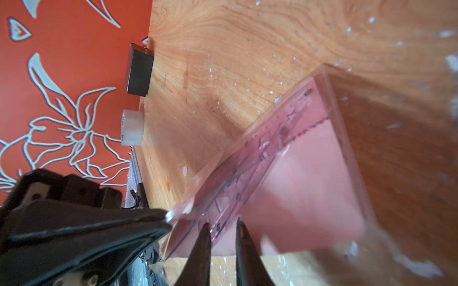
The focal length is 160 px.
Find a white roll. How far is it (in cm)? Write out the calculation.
Position in the image: (132, 128)
Edges: (131, 146), (133, 111)
Apparent size = sqrt((133 - 131)**2 + (146 - 111)**2) = 35 px
Physical size ~ 9.2 cm
Distance = focal length * physical size / apparent size = 160 * 9.2 / 35 = 42.1 cm
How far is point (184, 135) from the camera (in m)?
0.231
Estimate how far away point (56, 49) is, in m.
0.400
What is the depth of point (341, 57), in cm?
8.3
